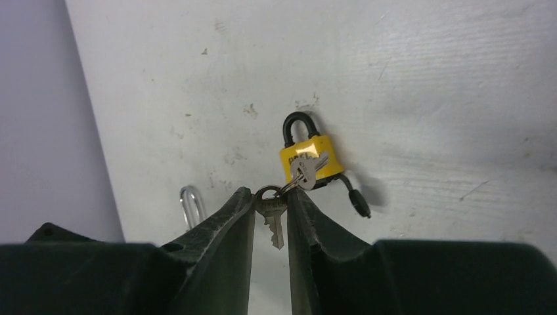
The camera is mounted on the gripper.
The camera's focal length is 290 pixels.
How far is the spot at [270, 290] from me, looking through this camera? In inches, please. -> 14.0
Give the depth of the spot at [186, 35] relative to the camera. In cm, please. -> 34.3
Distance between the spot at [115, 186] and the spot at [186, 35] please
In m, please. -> 0.471
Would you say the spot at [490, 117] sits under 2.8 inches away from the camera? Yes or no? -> no
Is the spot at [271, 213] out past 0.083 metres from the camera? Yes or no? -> yes
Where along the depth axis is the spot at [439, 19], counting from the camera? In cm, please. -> 17.3
